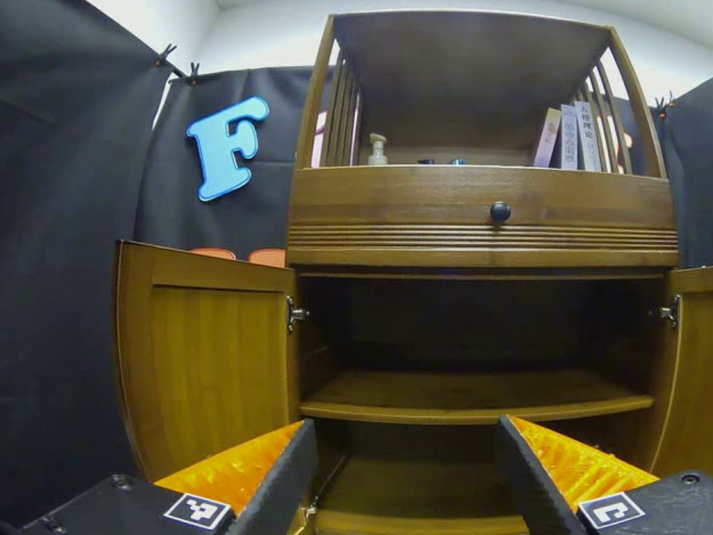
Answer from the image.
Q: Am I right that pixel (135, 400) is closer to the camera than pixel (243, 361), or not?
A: yes
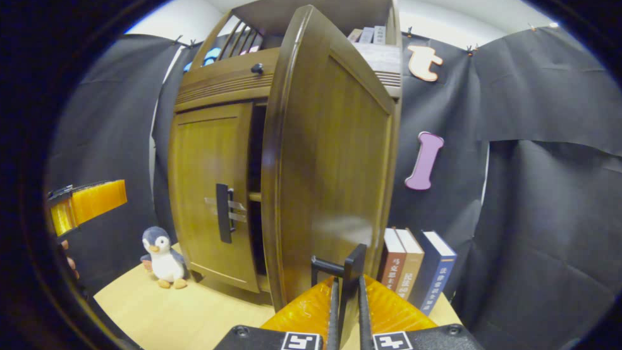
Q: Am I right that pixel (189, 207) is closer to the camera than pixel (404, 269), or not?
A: no
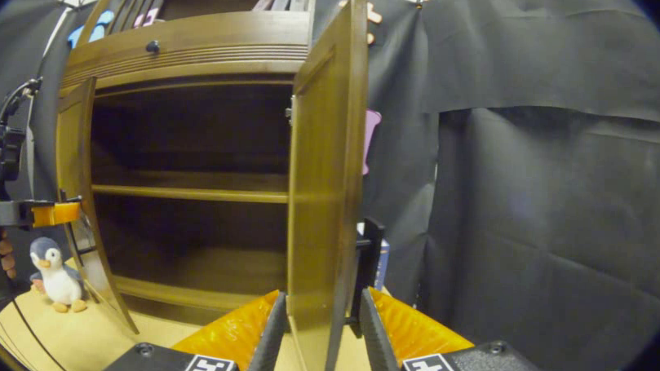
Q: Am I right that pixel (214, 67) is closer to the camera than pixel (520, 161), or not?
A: yes
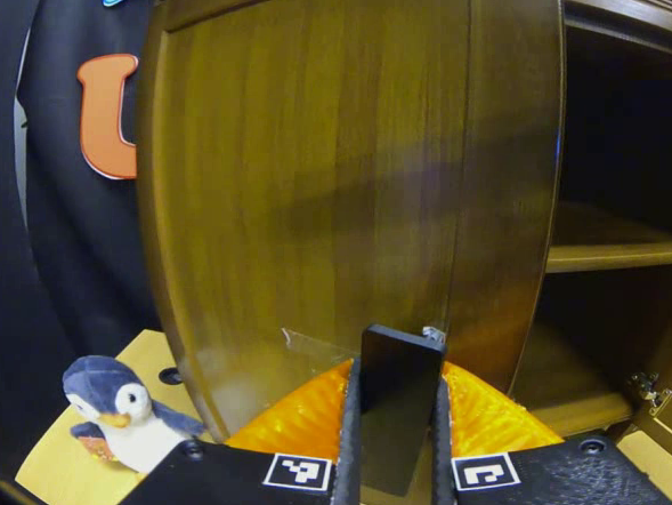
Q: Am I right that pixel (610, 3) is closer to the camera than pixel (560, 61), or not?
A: no
